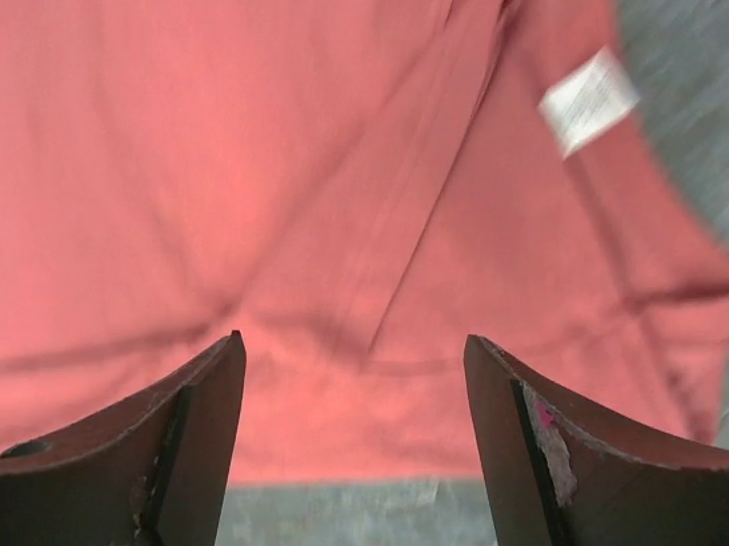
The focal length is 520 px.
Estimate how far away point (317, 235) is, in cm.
26.6
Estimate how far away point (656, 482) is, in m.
0.06
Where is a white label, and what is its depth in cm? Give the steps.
Position in the image: (588, 99)
Opposite edges: (568, 78), (606, 131)
Span in pixels = sqrt((606 - 568)^2 + (131 - 78)^2) = 65 px
Physical span ≈ 2.7 cm
Depth = focal length * physical span / span in pixels = 520 * 2.7 / 65 = 21.6 cm
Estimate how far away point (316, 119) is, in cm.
25.5
